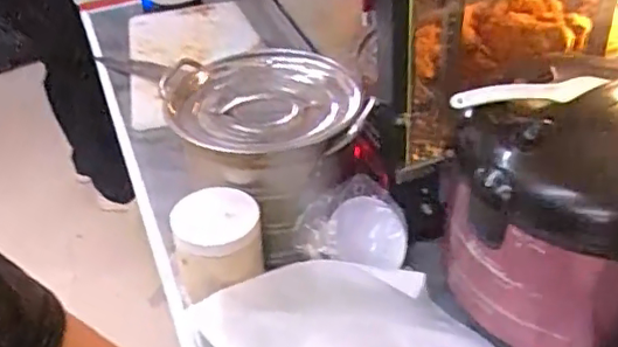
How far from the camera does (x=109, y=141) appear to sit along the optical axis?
6.901ft

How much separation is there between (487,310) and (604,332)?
0.357 ft

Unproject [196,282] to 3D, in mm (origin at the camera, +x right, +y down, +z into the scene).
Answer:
(-116, 112, 683)

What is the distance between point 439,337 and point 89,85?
1.666 m

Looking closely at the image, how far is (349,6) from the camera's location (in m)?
1.005

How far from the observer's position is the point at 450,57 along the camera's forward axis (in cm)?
75.3

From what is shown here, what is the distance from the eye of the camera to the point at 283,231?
29.67 inches

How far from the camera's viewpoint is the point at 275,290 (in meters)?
0.676

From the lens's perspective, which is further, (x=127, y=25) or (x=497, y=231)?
(x=127, y=25)

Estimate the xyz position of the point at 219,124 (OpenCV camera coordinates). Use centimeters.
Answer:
(-10.2, -5.6, 74.7)

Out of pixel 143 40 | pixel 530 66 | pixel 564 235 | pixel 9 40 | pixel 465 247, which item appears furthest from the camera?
pixel 9 40

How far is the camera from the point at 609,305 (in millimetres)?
563

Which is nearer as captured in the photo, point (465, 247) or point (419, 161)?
point (465, 247)

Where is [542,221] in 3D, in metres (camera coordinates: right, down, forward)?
(0.198, 0.041, 0.549)

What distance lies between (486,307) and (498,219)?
0.382ft

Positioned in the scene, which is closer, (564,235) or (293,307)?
(564,235)

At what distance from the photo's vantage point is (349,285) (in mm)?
698

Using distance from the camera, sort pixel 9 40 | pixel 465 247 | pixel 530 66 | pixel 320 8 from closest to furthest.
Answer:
pixel 465 247, pixel 530 66, pixel 320 8, pixel 9 40

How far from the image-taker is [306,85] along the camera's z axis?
0.788 metres

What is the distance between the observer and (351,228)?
759mm

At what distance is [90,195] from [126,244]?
210 mm

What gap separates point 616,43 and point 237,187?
0.518m

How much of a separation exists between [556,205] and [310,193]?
0.911ft
